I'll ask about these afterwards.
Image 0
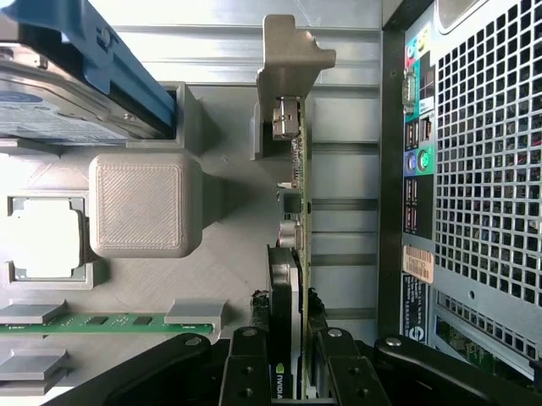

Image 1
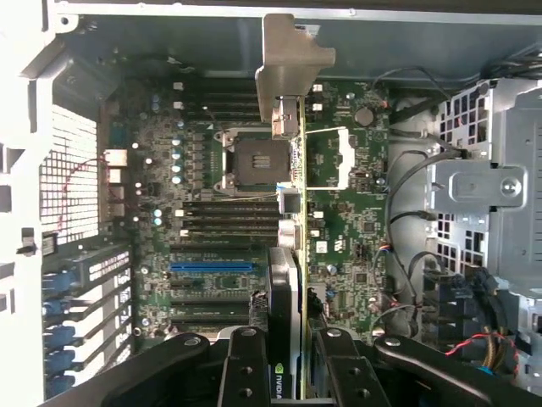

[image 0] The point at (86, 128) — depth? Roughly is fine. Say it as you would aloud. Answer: sixteen centimetres
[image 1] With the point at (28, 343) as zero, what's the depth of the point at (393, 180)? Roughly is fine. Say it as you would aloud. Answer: sixteen centimetres
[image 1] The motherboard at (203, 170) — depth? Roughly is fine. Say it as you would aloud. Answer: thirty-seven centimetres
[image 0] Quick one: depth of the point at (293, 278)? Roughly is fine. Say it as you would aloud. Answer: thirteen centimetres
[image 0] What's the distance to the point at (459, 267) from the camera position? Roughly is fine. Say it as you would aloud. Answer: sixteen centimetres
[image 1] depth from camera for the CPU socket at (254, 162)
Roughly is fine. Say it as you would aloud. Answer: thirty-seven centimetres
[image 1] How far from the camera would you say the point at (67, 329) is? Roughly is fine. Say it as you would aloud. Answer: twenty-six centimetres
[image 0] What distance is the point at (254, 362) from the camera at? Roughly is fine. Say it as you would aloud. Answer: nine centimetres
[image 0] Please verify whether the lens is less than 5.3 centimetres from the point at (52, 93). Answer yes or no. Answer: no
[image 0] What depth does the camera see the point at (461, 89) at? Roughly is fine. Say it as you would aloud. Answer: sixteen centimetres
